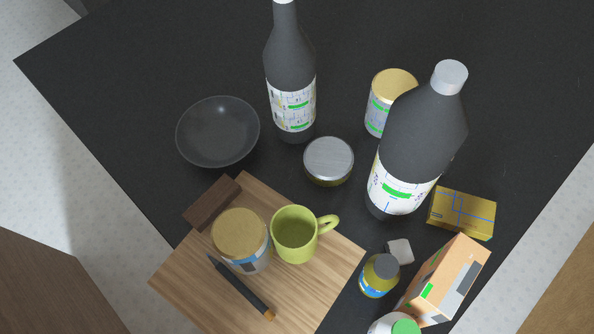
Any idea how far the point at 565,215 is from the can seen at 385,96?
About 121.8 cm.
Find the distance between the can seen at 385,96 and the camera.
About 58.3 cm.
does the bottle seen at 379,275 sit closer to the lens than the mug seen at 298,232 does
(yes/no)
Yes.
